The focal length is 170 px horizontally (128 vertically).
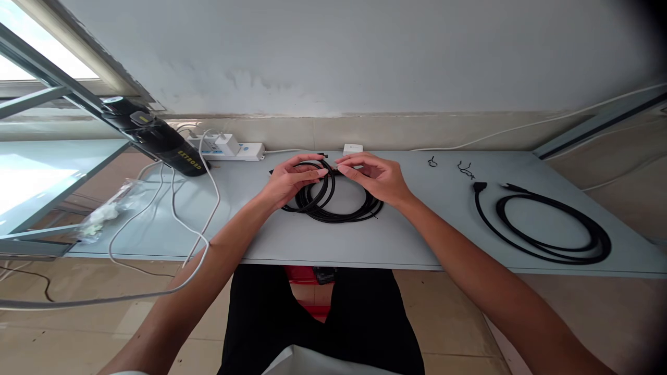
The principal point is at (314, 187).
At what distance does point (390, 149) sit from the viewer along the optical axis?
0.481 meters

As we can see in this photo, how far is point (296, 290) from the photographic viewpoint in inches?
33.80

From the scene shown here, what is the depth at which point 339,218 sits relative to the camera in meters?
0.343

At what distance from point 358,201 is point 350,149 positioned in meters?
0.200

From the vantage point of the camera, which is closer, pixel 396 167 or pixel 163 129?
pixel 396 167

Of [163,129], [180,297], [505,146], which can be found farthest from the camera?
[505,146]

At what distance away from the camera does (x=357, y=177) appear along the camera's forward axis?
27.4 centimetres

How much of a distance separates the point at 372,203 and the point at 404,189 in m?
0.091

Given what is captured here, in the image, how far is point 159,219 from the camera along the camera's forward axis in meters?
0.396

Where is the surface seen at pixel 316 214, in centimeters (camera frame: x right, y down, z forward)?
(0.4, 7.7, 35.2)

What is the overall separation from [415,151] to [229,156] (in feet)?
1.736

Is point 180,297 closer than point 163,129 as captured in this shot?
Yes

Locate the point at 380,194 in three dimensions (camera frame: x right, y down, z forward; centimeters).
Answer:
(10.8, 1.7, 27.1)

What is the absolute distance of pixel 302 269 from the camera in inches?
20.94

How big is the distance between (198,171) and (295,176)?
332 millimetres

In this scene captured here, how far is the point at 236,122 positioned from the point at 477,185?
0.624m

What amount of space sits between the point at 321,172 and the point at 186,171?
1.262ft

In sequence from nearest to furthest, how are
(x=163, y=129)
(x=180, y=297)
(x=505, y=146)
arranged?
(x=180, y=297) → (x=163, y=129) → (x=505, y=146)

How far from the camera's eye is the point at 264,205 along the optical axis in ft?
0.952

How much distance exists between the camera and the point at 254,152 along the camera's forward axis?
1.527 feet

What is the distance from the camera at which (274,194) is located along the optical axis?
0.286 m

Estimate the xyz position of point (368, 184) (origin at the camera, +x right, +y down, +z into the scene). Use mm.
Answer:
(88, -5, 268)
